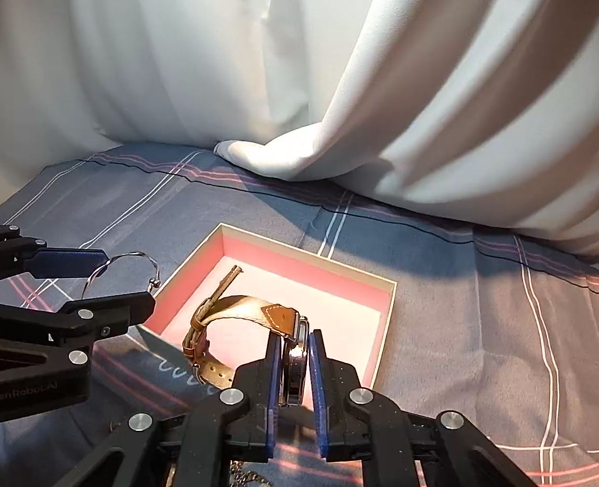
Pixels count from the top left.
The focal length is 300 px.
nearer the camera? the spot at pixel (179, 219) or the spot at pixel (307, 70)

The spot at pixel (307, 70).

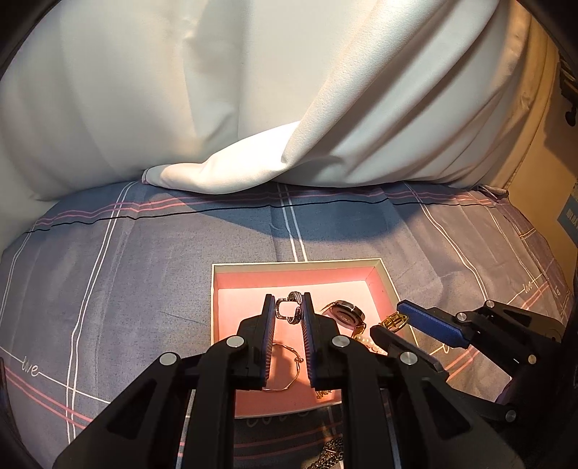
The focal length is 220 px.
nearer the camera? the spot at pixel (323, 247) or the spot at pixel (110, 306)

The spot at pixel (110, 306).

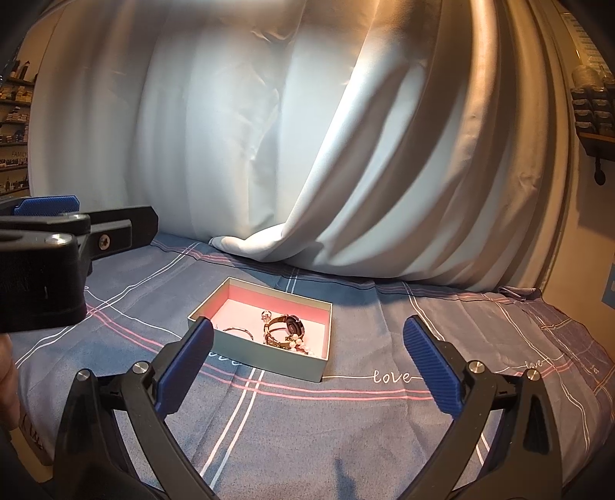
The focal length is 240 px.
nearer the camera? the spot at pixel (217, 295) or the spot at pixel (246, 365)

The spot at pixel (246, 365).

